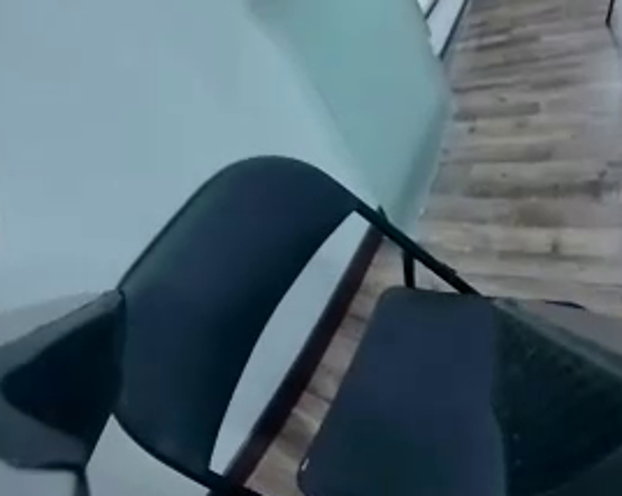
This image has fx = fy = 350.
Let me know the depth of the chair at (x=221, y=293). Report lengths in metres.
About 0.453 m.
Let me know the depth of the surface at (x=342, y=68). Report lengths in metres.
About 0.961 m.
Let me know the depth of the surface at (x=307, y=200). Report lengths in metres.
About 0.523 m.
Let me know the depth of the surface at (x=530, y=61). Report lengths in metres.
About 1.483 m.
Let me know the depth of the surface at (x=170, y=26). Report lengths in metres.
About 0.610 m.
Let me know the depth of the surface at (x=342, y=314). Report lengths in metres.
About 1.187 m.
